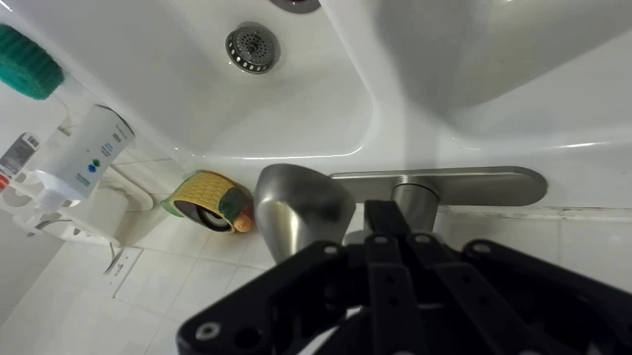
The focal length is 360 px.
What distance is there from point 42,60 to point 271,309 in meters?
0.546

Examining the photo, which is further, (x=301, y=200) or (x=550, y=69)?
(x=550, y=69)

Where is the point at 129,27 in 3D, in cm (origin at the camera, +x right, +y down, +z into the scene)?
(-27.7, -22.4, 53.3)

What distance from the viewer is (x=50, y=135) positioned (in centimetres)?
59.6

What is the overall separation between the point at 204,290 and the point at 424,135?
0.441m

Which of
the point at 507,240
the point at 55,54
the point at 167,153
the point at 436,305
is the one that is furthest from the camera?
the point at 167,153

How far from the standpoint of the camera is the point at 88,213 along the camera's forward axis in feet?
2.502

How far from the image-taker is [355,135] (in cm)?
44.8

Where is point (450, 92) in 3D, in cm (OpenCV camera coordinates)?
(14.1, -9.4, 38.9)

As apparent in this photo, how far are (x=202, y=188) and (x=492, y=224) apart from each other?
41.5 centimetres

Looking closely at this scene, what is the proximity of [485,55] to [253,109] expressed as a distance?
356 millimetres

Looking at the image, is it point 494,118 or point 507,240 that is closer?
point 494,118

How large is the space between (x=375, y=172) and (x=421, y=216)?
0.079 metres

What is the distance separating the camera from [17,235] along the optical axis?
90.1 cm

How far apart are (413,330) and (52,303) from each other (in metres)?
0.995

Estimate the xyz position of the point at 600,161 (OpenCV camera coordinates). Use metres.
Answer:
(0.240, -0.016, 0.310)

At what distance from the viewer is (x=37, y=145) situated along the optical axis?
0.576 meters

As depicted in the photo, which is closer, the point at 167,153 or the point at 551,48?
the point at 551,48

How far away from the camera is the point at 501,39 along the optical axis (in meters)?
0.413

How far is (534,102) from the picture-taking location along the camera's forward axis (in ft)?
1.142

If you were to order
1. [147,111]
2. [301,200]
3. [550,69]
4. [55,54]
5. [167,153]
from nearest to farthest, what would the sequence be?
[301,200] < [550,69] < [55,54] < [147,111] < [167,153]

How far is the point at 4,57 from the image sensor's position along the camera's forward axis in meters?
0.443

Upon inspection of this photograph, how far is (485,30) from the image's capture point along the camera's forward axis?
1.394ft
